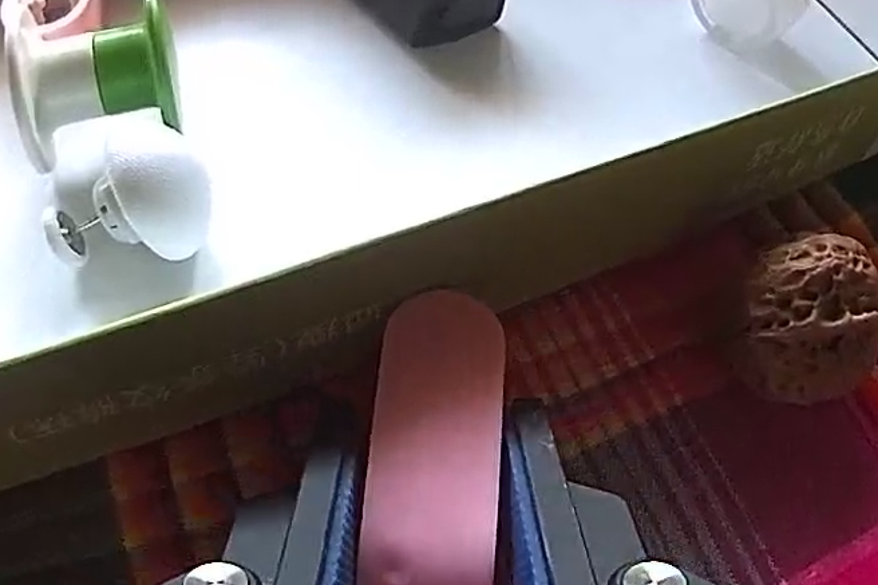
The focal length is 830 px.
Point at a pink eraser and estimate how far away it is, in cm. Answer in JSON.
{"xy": [431, 491], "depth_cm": 10.2}
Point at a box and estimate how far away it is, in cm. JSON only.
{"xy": [498, 130], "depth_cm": 17.2}
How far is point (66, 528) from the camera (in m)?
0.117
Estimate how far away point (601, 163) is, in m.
0.119
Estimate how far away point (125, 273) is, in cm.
14.3
